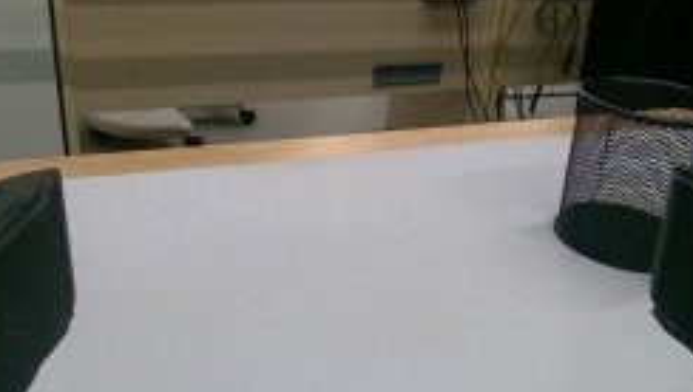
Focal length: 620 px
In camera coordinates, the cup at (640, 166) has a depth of 0.37 m.
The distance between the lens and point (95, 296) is 0.32 m.
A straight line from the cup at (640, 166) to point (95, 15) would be 1.29 m long.
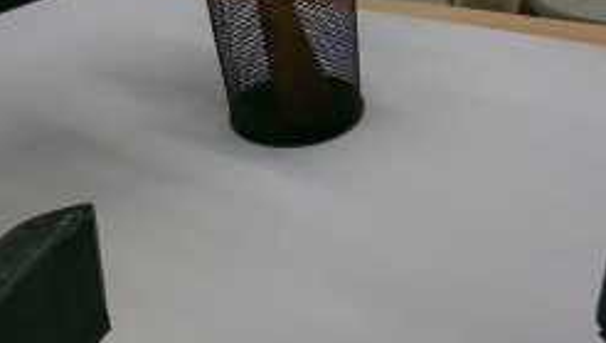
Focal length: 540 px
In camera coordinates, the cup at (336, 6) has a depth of 0.28 m.
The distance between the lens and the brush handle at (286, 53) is 0.28 m.
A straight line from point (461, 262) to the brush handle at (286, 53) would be 0.14 m long.
